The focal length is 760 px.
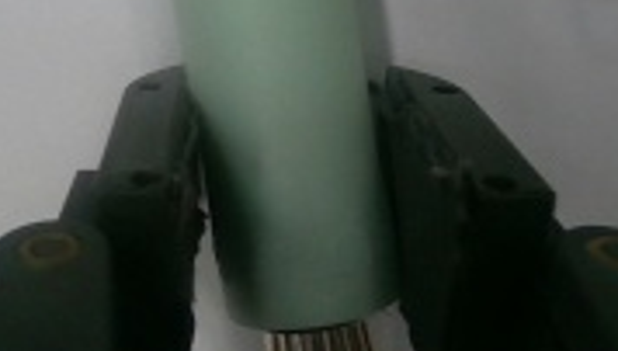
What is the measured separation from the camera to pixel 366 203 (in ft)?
0.30

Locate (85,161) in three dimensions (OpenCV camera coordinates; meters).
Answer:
(-0.036, -0.002, 0.118)

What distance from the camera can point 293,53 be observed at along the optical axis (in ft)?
0.28

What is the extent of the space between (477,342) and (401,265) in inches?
0.62

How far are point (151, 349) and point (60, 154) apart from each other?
0.05 meters

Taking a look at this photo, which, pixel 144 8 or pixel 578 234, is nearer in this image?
pixel 578 234

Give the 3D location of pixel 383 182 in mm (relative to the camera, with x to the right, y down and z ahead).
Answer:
(9, 1, 93)

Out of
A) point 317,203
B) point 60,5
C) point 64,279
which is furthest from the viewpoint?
point 60,5

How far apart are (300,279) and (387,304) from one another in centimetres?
1.1

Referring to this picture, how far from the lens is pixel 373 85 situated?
0.370 feet

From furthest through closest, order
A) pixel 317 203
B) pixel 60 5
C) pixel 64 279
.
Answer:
1. pixel 60 5
2. pixel 317 203
3. pixel 64 279

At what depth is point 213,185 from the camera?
0.302ft

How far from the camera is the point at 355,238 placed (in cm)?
9.0

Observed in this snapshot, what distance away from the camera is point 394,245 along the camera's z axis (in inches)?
3.66

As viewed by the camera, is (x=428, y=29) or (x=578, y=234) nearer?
(x=578, y=234)

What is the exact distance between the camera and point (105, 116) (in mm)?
117

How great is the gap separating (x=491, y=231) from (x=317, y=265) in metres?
0.02

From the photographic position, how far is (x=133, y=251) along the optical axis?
74 mm

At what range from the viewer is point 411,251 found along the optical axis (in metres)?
0.09

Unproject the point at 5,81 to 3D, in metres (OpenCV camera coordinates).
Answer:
(-0.048, -0.015, 0.115)

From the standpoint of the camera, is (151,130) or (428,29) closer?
(151,130)

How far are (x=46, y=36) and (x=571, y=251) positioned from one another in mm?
81
